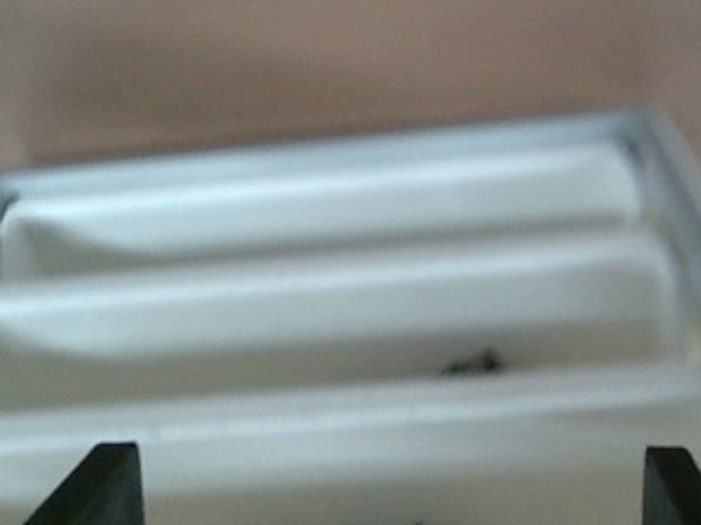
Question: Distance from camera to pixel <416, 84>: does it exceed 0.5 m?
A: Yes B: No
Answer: B

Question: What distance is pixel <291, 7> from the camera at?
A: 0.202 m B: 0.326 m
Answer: B

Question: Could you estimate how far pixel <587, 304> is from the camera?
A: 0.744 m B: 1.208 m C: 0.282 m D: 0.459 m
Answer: C

